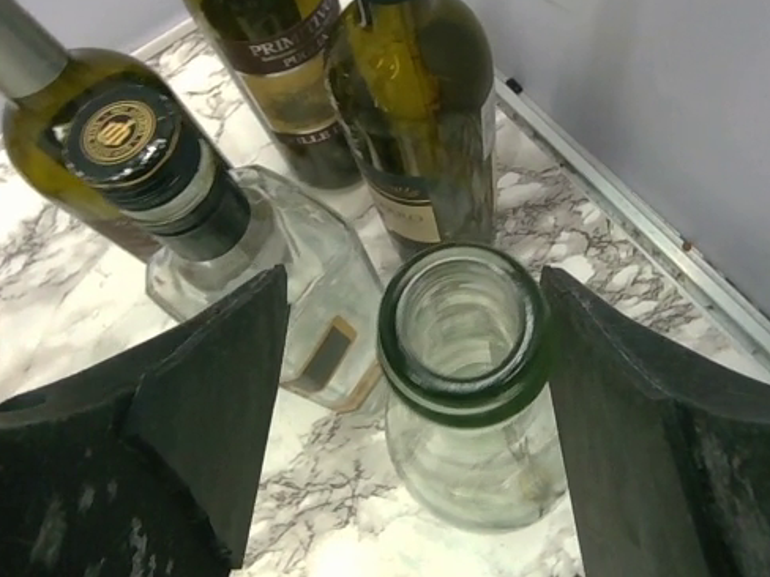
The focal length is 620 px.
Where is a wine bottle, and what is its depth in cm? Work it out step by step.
Pixel: (407, 59)
Edge pixels: (330, 41), (481, 28)
Apparent size = √((481 - 330)² + (41 - 28)²) = 152 px
Physical size ≈ 6.2 cm
Depth = focal length × physical size / apparent size = 620 × 6.2 / 152 = 25.3 cm
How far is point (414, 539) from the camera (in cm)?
35.4
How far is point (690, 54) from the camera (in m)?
0.34
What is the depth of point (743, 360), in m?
0.38
